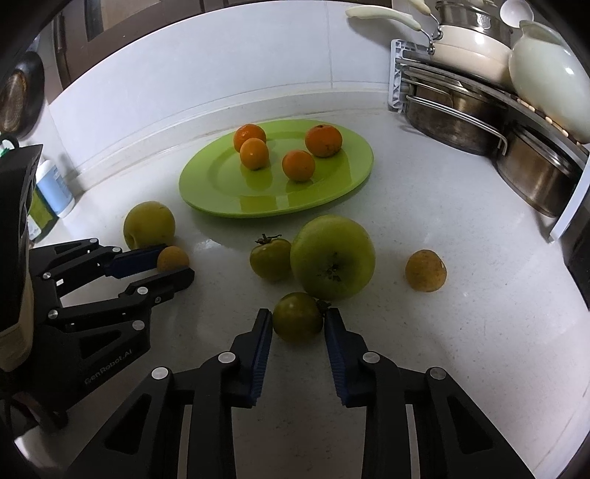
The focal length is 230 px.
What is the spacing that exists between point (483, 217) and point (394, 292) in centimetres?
15.0

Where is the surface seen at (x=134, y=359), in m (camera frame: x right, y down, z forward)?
(-0.080, 0.051, 0.080)

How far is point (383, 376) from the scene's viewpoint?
6.4cm

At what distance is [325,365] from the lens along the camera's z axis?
0.381 feet

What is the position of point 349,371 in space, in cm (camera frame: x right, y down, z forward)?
(1.8, 4.2, 7.1)

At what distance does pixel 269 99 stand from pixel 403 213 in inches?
12.63

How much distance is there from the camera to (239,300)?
147mm

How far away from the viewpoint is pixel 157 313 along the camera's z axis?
14.3 cm

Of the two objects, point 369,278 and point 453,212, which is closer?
point 369,278

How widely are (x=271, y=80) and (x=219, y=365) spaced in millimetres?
433

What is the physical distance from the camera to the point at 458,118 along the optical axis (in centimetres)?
23.3

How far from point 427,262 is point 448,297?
0.036m

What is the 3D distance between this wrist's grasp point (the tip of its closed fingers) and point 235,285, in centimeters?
5.4

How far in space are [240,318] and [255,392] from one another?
2.95 inches

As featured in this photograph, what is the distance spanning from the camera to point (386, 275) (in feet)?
0.491

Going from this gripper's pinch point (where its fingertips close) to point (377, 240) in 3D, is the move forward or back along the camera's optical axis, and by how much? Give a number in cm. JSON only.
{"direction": "forward", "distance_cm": 4.0}

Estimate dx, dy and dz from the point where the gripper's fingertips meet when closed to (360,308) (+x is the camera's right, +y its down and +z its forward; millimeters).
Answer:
(38, -2, 7)

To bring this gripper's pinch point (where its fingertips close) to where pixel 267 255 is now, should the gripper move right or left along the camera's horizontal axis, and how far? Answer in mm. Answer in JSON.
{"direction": "left", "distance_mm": 20}

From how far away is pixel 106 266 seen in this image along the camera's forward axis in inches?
4.58

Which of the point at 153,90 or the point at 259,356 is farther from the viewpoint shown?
the point at 153,90

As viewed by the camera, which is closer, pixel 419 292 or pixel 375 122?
pixel 419 292

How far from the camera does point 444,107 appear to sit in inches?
8.74

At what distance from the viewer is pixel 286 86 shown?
336 millimetres

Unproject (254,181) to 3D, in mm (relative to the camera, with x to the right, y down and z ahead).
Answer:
(-46, -75, 226)

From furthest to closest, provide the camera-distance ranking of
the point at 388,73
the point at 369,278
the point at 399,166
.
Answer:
the point at 388,73
the point at 399,166
the point at 369,278

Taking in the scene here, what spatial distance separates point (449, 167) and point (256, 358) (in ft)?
1.014

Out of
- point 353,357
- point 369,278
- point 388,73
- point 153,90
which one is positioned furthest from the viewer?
point 388,73
